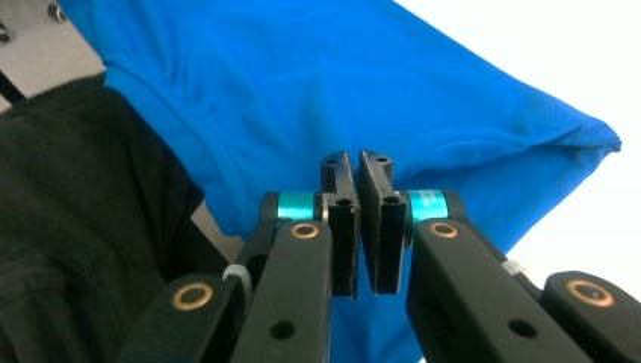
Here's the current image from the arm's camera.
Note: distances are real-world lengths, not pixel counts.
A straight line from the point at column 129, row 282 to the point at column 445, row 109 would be 10 inches long.
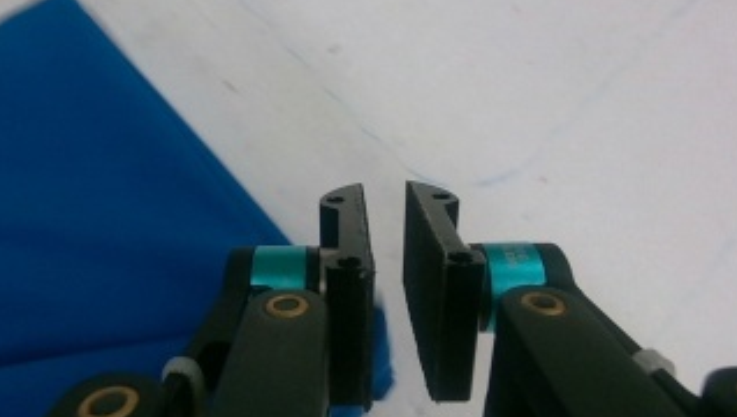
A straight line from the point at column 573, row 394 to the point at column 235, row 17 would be 7 inches long.
